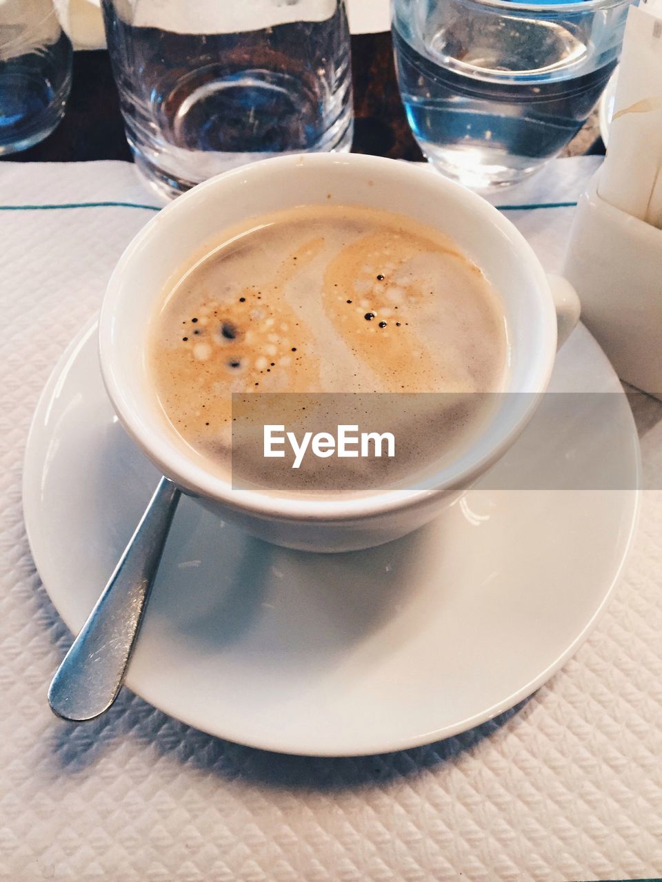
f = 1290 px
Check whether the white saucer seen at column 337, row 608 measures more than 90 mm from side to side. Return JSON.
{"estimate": true}
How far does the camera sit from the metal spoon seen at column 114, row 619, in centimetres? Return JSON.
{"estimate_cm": 27.4}
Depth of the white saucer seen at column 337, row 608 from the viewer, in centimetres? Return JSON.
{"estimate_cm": 28.3}
